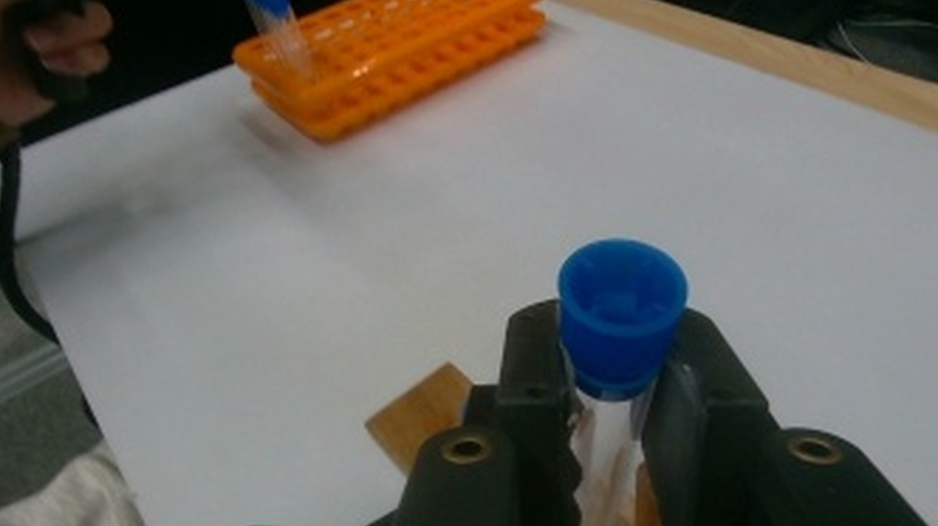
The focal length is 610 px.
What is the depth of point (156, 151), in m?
0.49
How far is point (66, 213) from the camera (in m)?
0.45
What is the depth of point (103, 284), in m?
0.39
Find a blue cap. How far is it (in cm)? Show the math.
Location: (622, 284)
Endpoints: (622, 241), (622, 397)
Apparent size = 397 − 241 = 156 px
Real size ≈ 2.2 cm
Distance = focal length × real size ÷ apparent size = 610 × 2.2 ÷ 156 = 8.6 cm
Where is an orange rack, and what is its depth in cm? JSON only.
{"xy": [402, 38], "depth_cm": 47.6}
